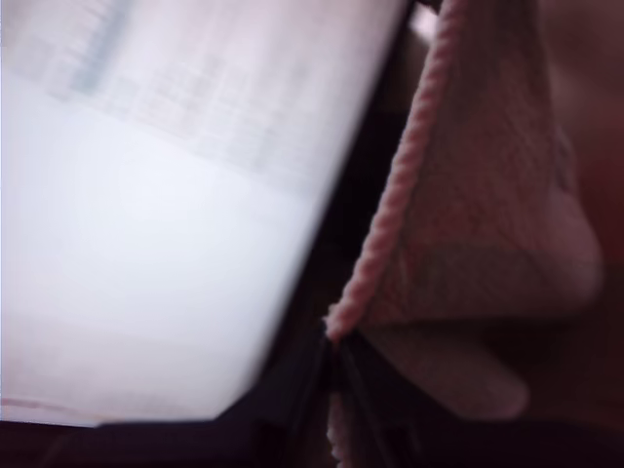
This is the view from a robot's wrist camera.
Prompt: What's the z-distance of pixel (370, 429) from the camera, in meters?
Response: 0.082 m

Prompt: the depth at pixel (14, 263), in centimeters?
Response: 24.6 cm

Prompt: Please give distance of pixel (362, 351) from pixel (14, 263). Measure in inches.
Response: 8.9 in

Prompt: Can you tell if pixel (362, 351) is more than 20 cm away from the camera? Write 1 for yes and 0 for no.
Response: 0

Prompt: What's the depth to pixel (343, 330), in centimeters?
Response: 11.9 cm

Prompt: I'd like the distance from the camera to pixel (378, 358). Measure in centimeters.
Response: 10.5 cm

